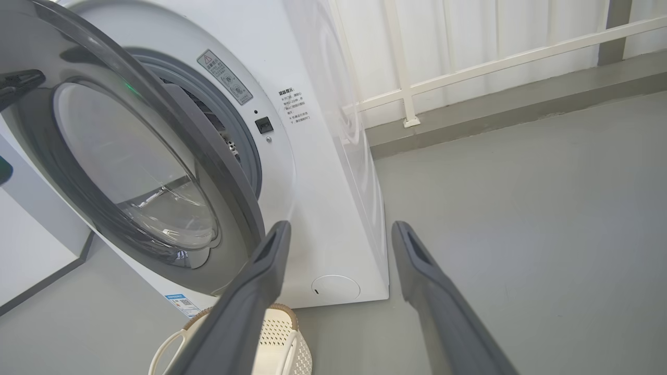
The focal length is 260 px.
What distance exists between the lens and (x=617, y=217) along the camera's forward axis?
0.510 meters

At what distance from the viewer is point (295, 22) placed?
292 millimetres

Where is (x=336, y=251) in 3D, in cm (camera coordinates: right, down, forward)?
(0.6, 11.6, 45.9)

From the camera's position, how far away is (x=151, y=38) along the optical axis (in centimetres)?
31.5

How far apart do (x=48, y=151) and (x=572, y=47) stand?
1518mm

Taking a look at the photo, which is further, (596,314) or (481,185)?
(481,185)

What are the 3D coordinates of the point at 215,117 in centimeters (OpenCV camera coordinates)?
(-17.1, -10.1, 36.8)

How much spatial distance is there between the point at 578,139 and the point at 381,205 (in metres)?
0.670

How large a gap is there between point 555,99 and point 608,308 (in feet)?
2.775

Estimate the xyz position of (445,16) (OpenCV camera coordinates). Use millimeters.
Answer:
(399, -608, 885)

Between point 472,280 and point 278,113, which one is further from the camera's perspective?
point 472,280

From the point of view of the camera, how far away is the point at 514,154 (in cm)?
83.1

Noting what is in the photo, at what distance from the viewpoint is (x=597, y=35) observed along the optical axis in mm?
858

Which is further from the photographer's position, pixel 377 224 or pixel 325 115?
pixel 377 224

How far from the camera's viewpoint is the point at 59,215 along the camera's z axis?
1210 millimetres

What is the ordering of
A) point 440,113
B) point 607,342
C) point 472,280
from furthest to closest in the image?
point 440,113 → point 472,280 → point 607,342

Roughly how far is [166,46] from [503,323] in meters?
0.667

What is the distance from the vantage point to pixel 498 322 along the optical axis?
43.4 cm

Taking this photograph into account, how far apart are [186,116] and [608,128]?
1.156m

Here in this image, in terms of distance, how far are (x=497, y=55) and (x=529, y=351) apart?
0.994m

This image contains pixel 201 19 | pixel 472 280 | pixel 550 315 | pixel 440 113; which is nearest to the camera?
pixel 201 19

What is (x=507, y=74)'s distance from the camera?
1.033 m

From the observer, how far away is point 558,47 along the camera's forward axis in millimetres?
902
